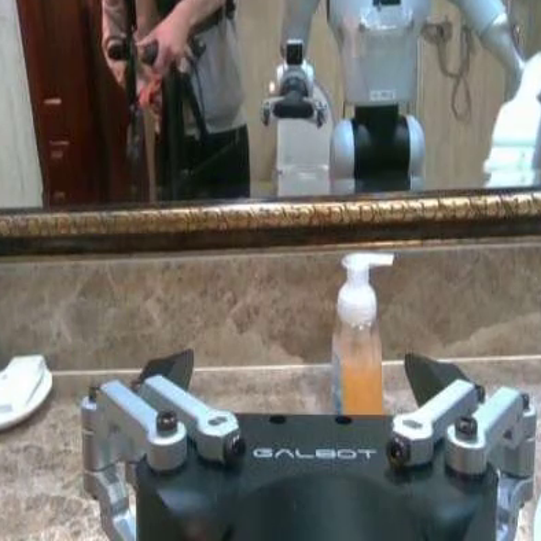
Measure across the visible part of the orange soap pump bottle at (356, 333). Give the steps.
Physical size ≈ 3.9 cm
Edge pixels: (334, 332), (378, 335)
Size in the image = sqrt((378 - 334)^2 + (335 - 332)^2) = 44 px
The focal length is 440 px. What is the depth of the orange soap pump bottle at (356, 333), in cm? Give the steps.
Depth = focal length * physical size / size in the image = 440 * 3.9 / 44 = 39.0 cm
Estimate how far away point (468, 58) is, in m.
2.115
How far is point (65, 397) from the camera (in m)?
0.474
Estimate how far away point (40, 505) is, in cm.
35.9
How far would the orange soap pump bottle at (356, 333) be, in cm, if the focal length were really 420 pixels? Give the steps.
Depth = focal length * physical size / size in the image = 420 * 3.9 / 44 = 37.2 cm
